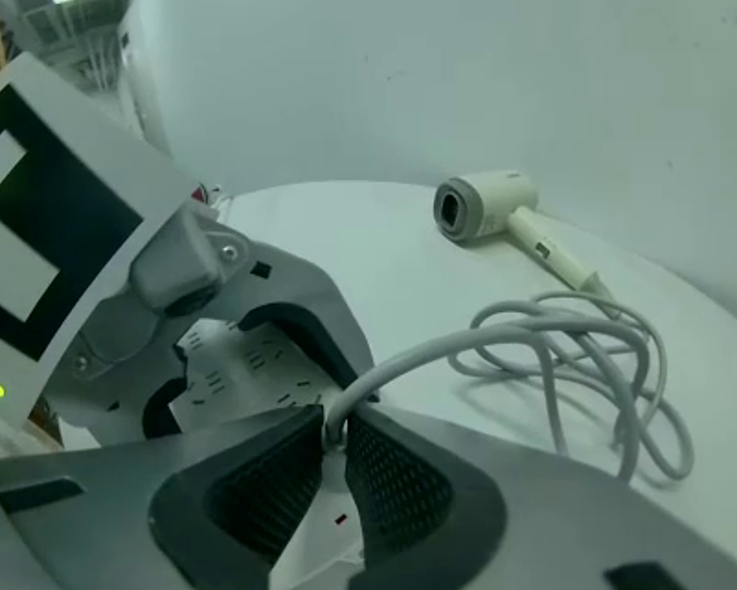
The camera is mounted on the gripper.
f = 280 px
I'd like the distance from the camera to pixel [561, 76].
24.8 centimeters
I'd like the distance from the camera to pixel [427, 98].
38.4 centimeters
I'd like the distance from the camera to pixel [482, 170].
39.8 centimeters
